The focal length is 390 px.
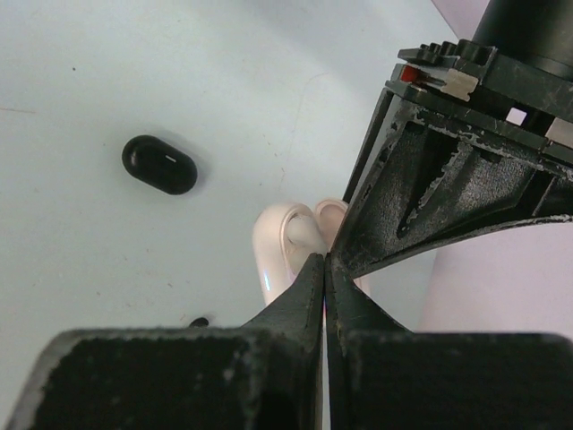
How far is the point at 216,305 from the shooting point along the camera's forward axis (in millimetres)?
419

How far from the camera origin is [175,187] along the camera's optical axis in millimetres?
358

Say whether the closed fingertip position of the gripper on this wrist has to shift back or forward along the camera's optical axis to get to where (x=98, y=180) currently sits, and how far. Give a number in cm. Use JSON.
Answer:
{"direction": "forward", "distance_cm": 18.8}

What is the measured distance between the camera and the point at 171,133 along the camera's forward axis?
0.370 m

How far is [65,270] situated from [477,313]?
598 mm

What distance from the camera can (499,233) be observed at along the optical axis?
2.082ft

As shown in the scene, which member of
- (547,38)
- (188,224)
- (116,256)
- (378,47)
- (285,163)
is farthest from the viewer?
(378,47)

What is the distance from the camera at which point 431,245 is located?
0.148 metres

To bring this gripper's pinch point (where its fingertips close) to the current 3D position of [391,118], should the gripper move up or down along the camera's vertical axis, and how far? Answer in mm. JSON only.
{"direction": "up", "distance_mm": 49}

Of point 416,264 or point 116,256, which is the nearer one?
point 116,256

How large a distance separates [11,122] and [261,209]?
23.2 cm

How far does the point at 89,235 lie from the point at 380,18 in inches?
18.11

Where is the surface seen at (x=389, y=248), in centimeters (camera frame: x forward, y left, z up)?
(15.3, -4.2, -1.4)

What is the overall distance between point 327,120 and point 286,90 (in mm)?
71

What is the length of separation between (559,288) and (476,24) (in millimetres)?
480

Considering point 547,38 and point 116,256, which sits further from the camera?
point 116,256

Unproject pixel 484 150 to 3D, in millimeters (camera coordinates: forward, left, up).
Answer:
(125, -68, 22)

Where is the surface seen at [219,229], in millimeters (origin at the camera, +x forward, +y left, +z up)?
(412, 69, -15)

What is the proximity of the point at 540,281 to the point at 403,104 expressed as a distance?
0.596m

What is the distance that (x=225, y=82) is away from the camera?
39.7 cm

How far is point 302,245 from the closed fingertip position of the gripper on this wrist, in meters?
0.010

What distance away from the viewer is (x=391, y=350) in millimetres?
32

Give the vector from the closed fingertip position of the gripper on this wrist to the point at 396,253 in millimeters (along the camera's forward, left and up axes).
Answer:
(5, -30, 2)

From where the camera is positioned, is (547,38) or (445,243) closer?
(547,38)

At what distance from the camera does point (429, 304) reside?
69.5 centimetres

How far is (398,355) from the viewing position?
32mm

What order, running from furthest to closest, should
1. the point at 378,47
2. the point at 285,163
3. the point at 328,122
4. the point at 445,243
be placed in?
the point at 378,47, the point at 328,122, the point at 285,163, the point at 445,243
